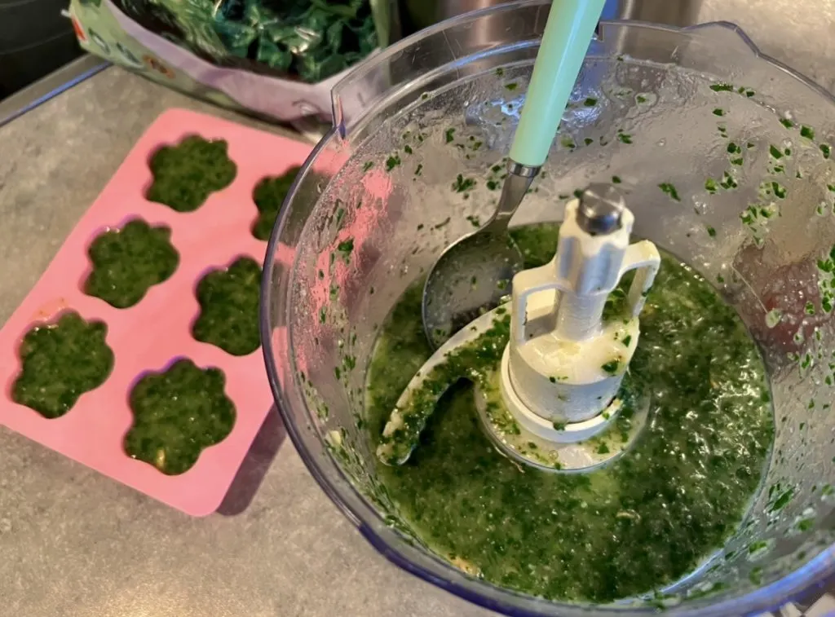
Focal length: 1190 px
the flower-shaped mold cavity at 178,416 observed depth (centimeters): 52.5
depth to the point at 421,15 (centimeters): 55.2
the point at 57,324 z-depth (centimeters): 55.3
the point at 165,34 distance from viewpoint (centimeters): 57.1
